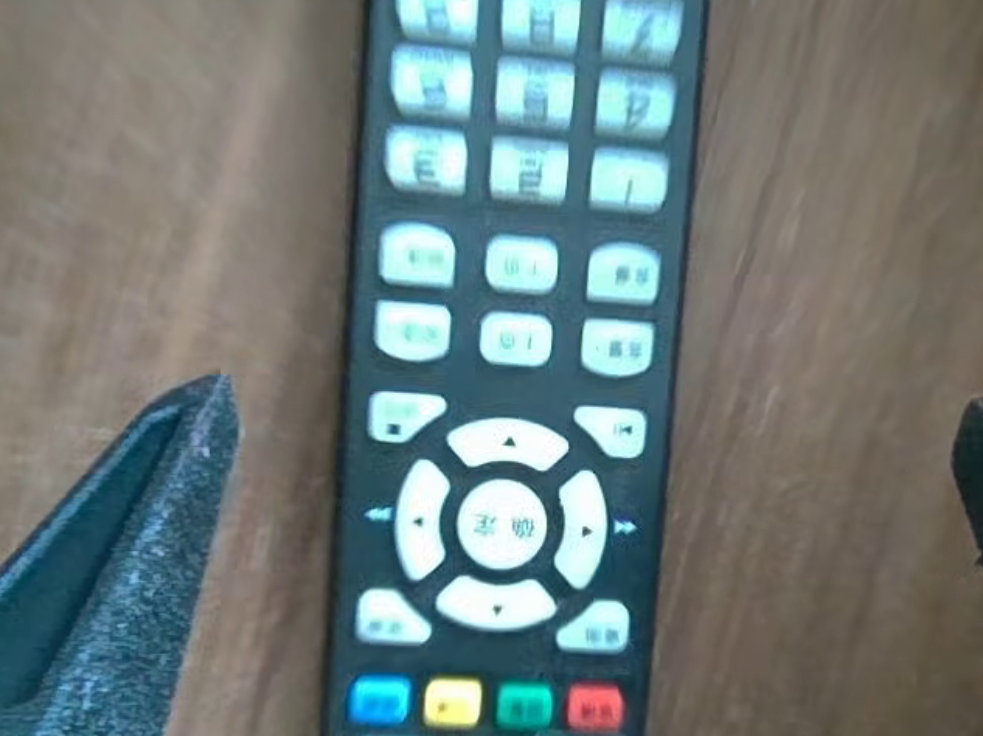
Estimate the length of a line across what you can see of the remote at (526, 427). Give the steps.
True size ≈ 4.7 cm
Edge pixels: (342, 416), (666, 437)
Size in pixels = √((666 - 342)² + (437 - 416)²) = 325 px
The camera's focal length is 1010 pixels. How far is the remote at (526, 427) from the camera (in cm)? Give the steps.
Distance from the camera = focal length · true size / size in pixels = 1010 · 4.7 / 325 = 14.6 cm
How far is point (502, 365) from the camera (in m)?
0.145
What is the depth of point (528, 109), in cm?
14.4
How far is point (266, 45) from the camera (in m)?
0.158
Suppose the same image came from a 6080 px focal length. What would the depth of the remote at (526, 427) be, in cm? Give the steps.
Distance from the camera = focal length · true size / size in pixels = 6080 · 4.7 / 325 = 87.9 cm
